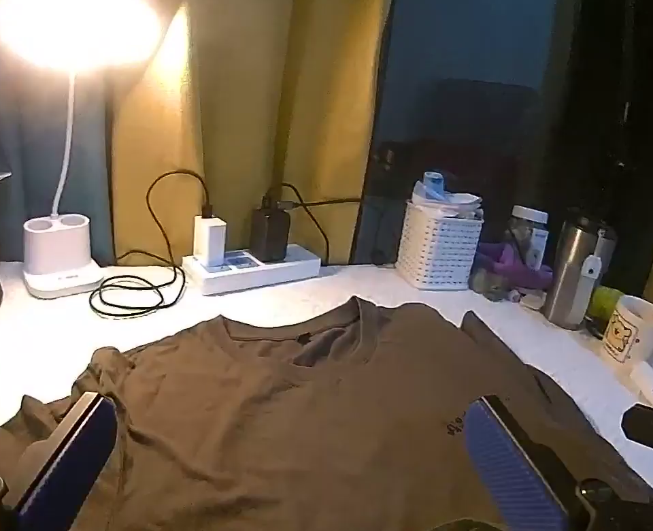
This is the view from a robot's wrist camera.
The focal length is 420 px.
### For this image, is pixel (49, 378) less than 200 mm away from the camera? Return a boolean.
false

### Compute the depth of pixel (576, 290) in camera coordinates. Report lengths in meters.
0.513 m

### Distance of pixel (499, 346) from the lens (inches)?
16.9 in

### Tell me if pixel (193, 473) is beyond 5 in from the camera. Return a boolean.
true

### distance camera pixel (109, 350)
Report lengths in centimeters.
32.6 cm

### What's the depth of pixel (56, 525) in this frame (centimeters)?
5.9 cm

